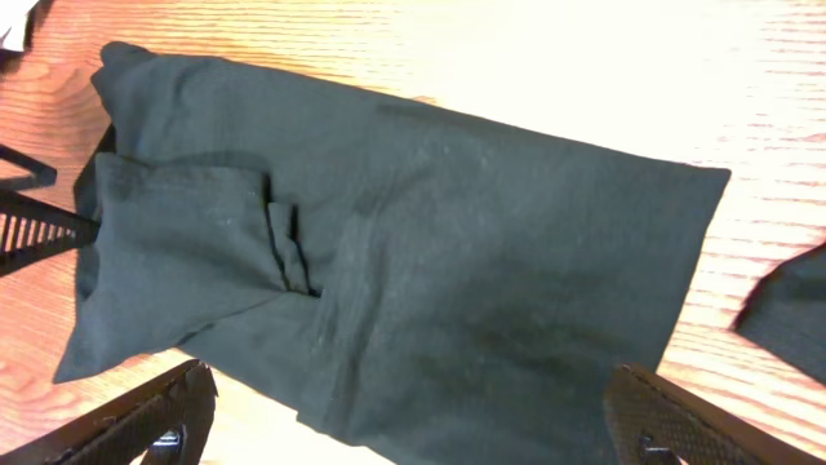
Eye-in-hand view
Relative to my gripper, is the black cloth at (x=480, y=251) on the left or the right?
right
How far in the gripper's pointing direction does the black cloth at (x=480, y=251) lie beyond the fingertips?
roughly 5.9 in
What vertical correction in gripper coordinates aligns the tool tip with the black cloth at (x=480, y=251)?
down 1.7 in
